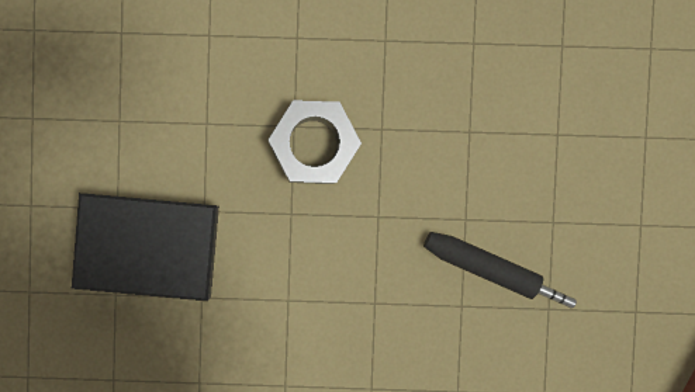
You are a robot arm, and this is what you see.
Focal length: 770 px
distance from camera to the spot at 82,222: 237 millimetres
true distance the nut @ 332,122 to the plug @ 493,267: 71 millimetres
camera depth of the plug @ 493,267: 259 millimetres
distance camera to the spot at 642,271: 273 millimetres
